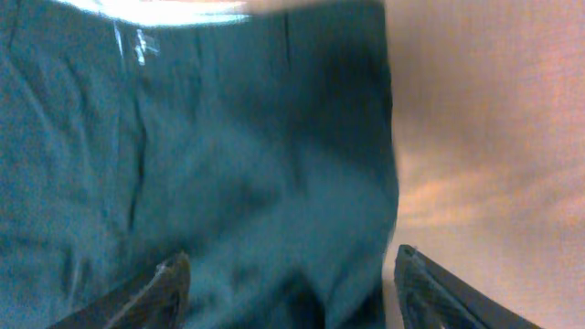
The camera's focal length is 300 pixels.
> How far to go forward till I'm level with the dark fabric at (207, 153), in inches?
Estimated 5.8 inches.
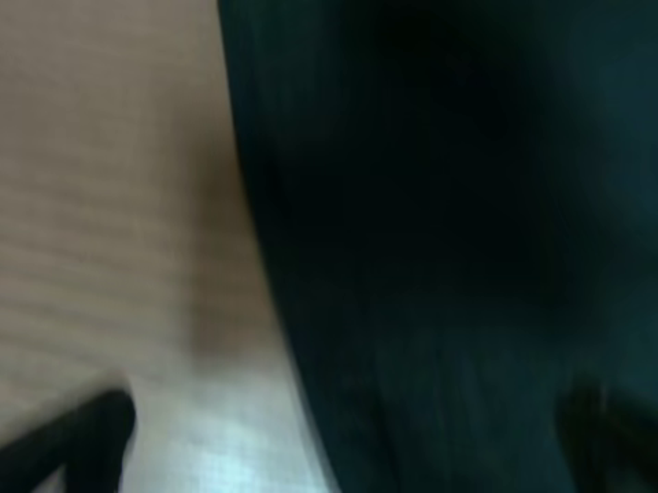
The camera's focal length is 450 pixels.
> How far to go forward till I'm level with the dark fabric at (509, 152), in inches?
Estimated 3.4 inches.
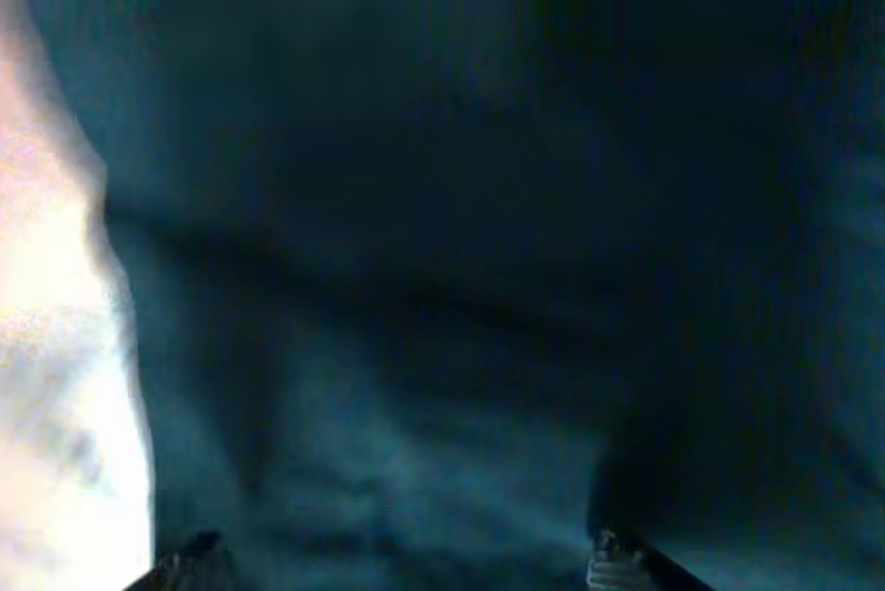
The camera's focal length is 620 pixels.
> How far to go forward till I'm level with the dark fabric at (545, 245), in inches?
Estimated 1.0 inches.
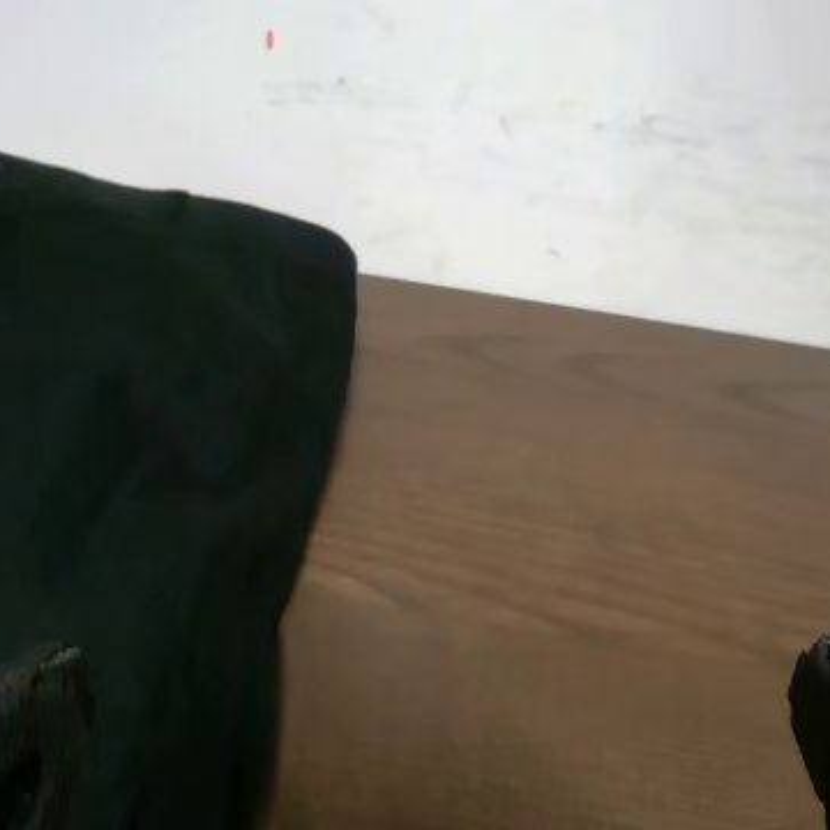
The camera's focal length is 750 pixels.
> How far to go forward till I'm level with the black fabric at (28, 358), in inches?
Estimated 8.3 inches.
